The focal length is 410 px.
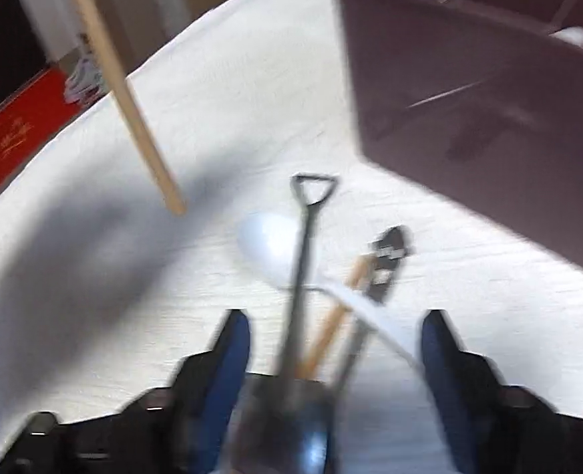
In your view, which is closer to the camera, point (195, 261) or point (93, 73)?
point (195, 261)

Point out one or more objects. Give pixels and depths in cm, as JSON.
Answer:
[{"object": "shovel-shaped spoon", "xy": [294, 332], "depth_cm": 17.1}]

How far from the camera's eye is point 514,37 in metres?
0.105

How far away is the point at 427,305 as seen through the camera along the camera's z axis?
0.545 ft

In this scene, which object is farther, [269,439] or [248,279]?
[248,279]

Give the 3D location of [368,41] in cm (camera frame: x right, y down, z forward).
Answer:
(3.0, -8.0, 15.3)

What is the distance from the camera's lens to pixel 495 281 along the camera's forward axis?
0.539 feet

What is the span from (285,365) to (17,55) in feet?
7.071

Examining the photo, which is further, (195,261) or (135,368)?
(195,261)

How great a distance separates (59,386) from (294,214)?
152 mm

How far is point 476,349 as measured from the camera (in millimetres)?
150

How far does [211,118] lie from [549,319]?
9.25 inches

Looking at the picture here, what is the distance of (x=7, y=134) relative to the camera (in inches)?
55.69

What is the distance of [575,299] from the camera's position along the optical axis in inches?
5.87

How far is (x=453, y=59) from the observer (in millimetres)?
130

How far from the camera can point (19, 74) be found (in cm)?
161.4

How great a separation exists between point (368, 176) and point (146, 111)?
184 millimetres

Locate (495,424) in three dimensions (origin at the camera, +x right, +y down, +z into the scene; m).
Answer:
(0.039, 0.038, 0.068)
